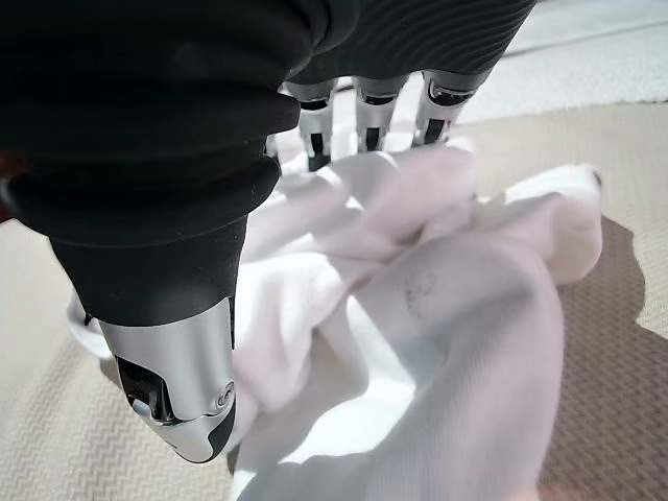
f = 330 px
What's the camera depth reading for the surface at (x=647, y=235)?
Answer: 0.152 m
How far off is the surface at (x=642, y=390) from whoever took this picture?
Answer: 0.115 m
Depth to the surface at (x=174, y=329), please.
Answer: 0.065 m
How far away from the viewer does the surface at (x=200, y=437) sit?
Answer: 0.081 m
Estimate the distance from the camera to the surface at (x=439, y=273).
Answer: 0.113 m
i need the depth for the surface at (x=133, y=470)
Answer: 0.136 m
